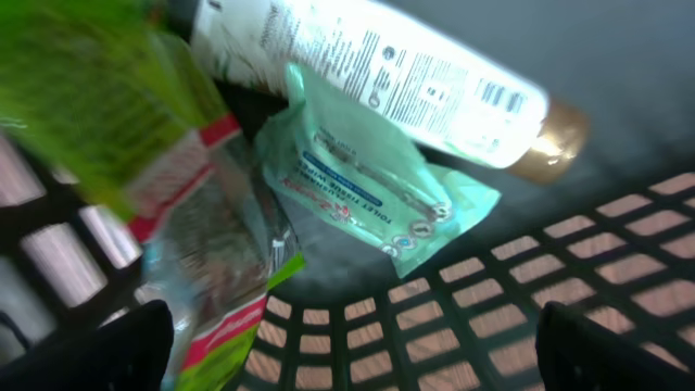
Still short of the crinkly green packet @ [343, 162] after the jaws advance 200 mm straight ahead? Nope
Relative to the gripper, how far over to the left or right is the crinkly green packet @ [343, 162]? Left: 2 mm
